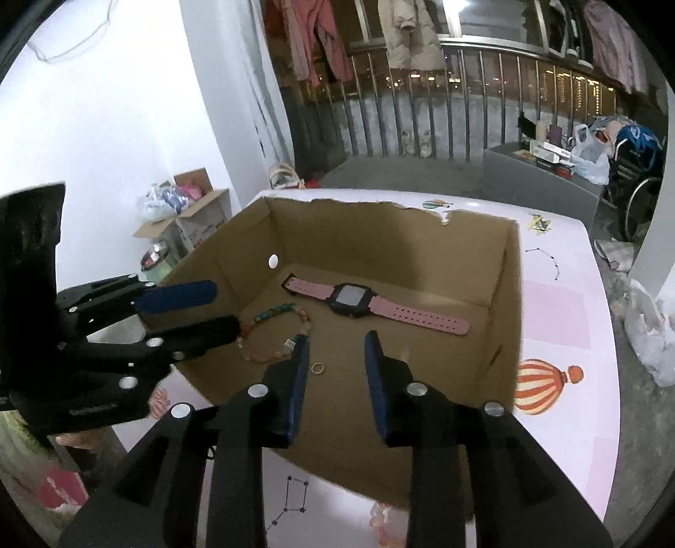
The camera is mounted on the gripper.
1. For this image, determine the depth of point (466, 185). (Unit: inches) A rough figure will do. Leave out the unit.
60
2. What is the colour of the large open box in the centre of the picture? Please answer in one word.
Brown
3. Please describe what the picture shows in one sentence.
Black gripper fingers are positioned over an open cardboard box containing a pink-strapped watch, a beaded bracelet and a small ring, on a table with a patterned covering, with clothes hanging near a railing in the background.
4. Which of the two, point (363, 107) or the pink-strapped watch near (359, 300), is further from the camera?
point (363, 107)
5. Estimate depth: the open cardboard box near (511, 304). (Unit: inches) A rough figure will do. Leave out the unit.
5
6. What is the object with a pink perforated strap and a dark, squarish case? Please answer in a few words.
A wristwatch
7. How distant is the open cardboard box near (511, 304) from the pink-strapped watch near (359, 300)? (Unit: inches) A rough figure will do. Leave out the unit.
6
